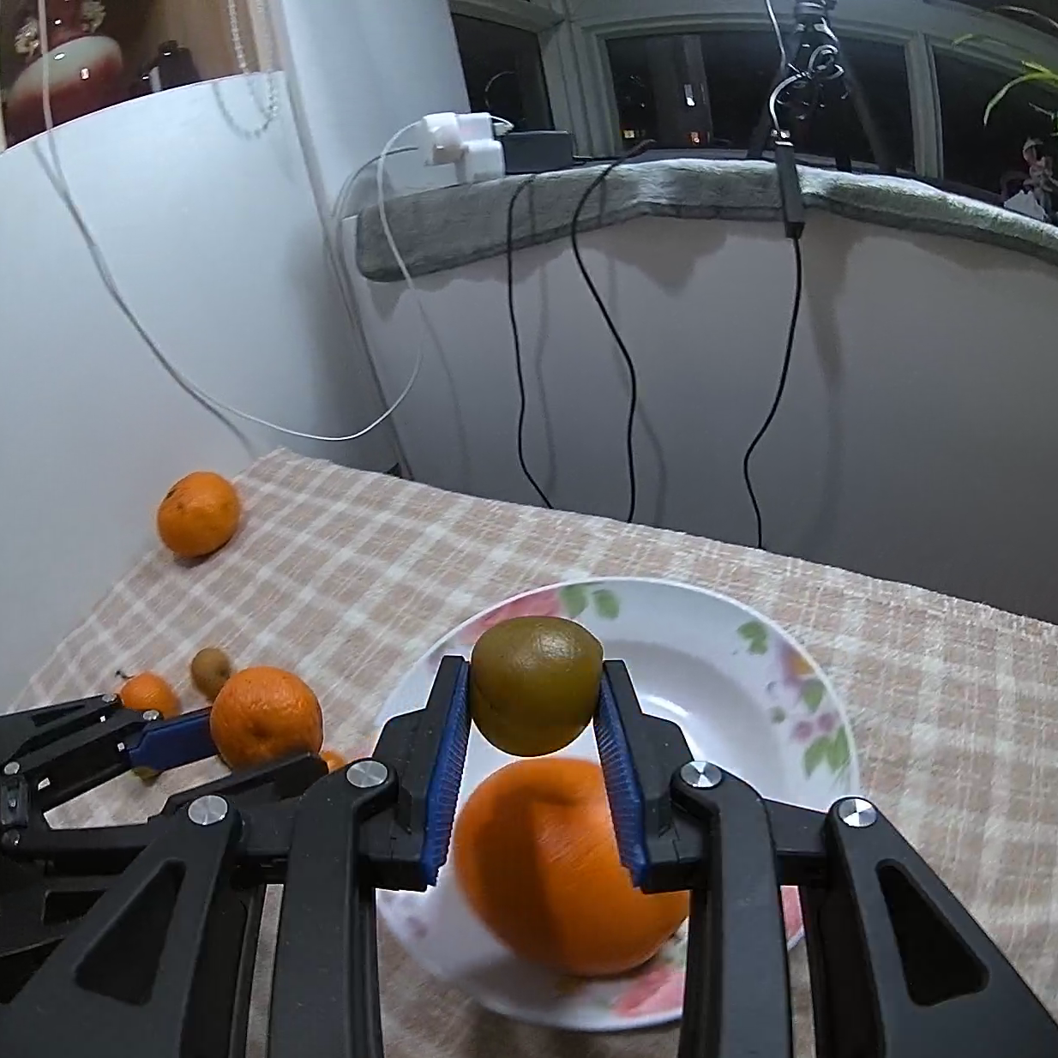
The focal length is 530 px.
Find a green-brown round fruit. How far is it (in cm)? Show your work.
Location: (537, 685)
Endpoints: (469, 681), (599, 691)
Span in pixels = sqrt((599 - 469)^2 + (691 - 681)^2) = 130 px
True span ≈ 2.8 cm
Distance = focal length * true span / span in pixels = 530 * 2.8 / 130 = 11.4 cm
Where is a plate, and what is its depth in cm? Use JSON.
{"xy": [730, 676], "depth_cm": 19.2}
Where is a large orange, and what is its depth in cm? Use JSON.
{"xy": [575, 874], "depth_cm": 11.0}
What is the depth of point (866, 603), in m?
0.23
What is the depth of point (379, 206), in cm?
42.0
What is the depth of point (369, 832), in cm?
6.6
